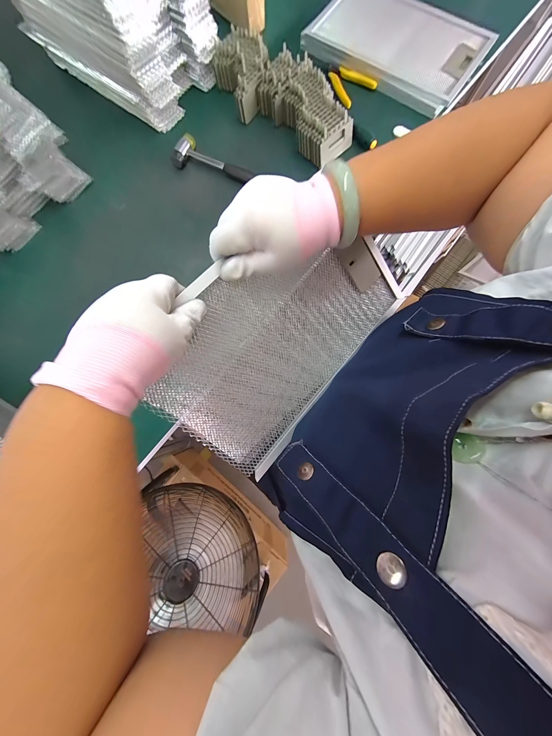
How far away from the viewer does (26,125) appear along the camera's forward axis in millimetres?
349

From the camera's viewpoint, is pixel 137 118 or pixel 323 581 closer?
pixel 323 581

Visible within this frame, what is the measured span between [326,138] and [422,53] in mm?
396

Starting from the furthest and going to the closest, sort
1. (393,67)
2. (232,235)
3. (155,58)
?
(393,67) → (155,58) → (232,235)

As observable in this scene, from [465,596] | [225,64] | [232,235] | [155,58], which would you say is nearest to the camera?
[465,596]

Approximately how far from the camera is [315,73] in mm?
422

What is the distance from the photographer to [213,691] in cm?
10.6

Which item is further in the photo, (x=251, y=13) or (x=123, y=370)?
(x=251, y=13)

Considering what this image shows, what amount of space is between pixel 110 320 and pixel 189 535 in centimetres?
69.4

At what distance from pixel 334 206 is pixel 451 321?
14.3 centimetres

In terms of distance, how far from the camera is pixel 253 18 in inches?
19.25

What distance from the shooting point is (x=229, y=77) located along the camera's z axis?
0.47 m

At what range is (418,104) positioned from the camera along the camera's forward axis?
45.5 centimetres

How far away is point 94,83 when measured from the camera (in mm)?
471

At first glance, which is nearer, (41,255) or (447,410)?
(447,410)

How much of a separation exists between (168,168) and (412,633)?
69.9cm

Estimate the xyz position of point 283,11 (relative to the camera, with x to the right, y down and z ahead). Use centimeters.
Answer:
(2.3, -105.1, 68.5)

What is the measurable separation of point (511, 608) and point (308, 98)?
679mm

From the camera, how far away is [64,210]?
0.45m

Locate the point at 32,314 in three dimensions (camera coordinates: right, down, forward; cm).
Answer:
(-47.5, -10.5, 45.4)

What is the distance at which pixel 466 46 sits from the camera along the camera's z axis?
1.478ft

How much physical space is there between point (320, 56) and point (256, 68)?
0.546 ft

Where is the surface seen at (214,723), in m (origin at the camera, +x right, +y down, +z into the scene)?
(-0.026, 0.151, 0.099)
